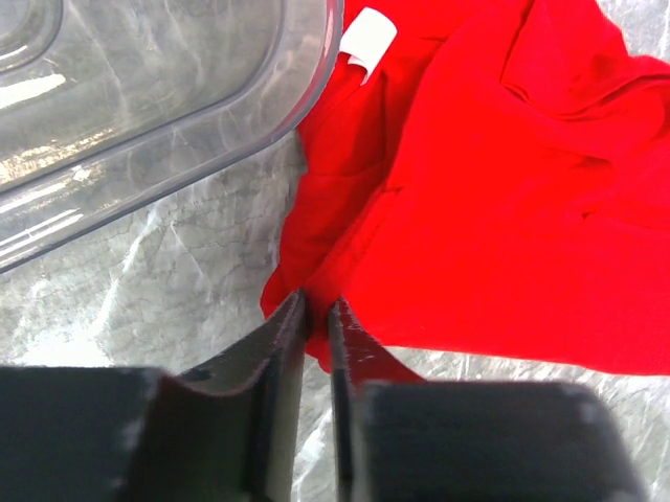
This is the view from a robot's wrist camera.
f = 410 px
Question: Depth reading at the white label at 366,40? Reply in plain English.
Answer: Depth: 17.8 cm.

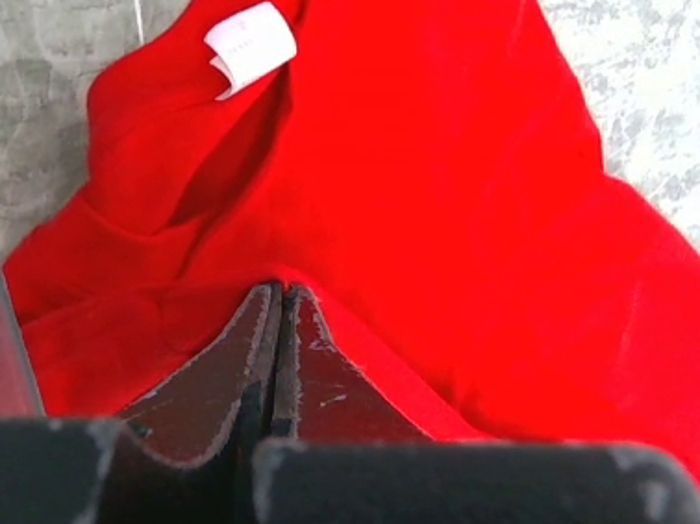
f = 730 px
Question: Depth reading at the t-shirt at 504,173? Reply in plain English.
Answer: Depth: 30.1 cm.

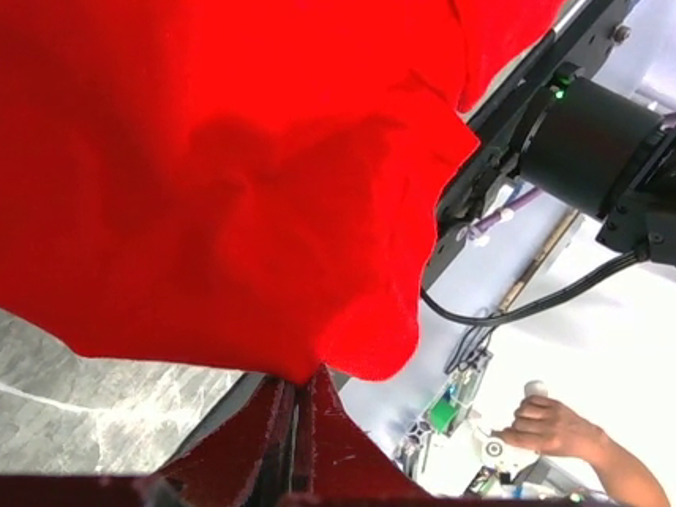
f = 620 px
Question: Depth reading at the t-shirt at 141,122? Reply in plain English.
Answer: Depth: 12.6 cm.

